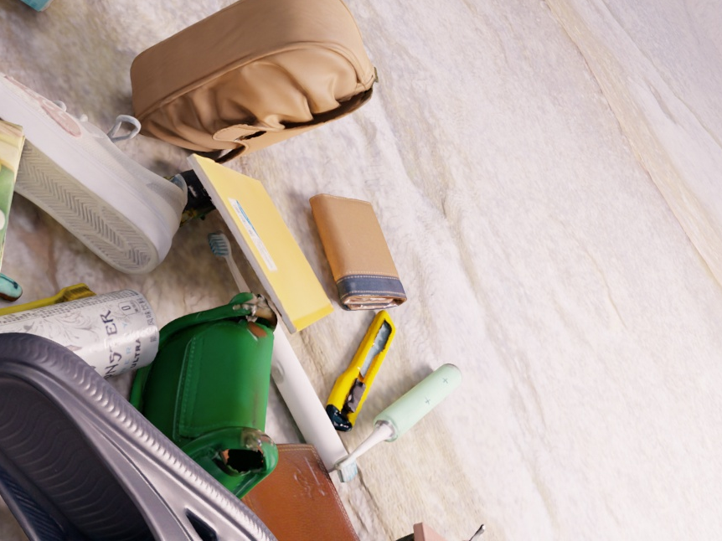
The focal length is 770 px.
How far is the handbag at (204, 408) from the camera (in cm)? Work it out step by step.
Edges: (240, 292), (240, 498)
True span ≈ 14.0 cm
Span in pixels = 498 − 292 = 206 px
Distance from the camera = focal length × true span ÷ span in pixels = 770 × 14.0 ÷ 206 = 52.3 cm
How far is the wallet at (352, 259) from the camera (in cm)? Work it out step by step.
Edges: (340, 196), (376, 309)
True span ≈ 11.6 cm
Span in pixels = √((376 − 340)² + (309 − 196)²) = 119 px
Distance from the camera = focal length × true span ÷ span in pixels = 770 × 11.6 ÷ 119 = 75.1 cm
